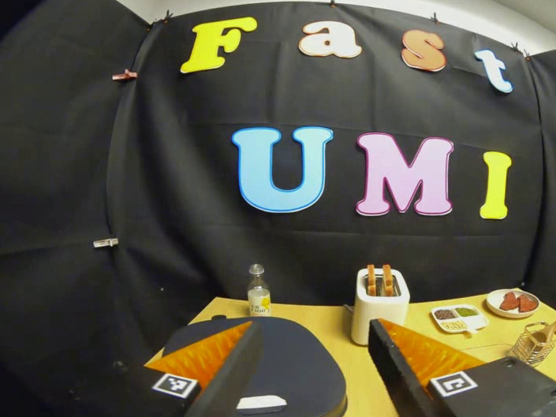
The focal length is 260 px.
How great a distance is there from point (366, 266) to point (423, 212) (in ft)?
0.95

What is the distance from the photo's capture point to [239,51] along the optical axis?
81.6 cm

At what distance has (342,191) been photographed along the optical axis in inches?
31.17

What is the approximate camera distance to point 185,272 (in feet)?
2.86

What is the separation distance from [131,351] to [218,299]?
0.54 meters

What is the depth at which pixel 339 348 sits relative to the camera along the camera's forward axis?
1.681 ft

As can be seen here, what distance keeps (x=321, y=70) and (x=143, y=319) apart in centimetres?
132.1

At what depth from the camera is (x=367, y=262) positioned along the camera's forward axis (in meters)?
0.78

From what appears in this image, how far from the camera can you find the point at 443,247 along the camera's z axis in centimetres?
73.8

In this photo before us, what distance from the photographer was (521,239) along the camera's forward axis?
66.6 cm

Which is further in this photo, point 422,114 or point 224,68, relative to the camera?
point 224,68

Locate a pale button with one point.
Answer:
(262, 403)

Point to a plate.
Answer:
[496, 303]

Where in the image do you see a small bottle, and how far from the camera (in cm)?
(258, 290), 66.1 cm

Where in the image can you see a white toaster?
[380,302]

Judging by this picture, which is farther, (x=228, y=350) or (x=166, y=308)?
(x=166, y=308)

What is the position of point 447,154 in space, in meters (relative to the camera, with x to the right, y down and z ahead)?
(0.591, -0.224, 0.727)

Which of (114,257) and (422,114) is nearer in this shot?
(422,114)

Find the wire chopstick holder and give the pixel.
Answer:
(534, 346)

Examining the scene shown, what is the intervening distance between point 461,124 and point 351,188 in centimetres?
51.9

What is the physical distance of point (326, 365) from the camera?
0.28m

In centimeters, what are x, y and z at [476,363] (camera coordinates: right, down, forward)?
(8.3, 7.9, 6.3)
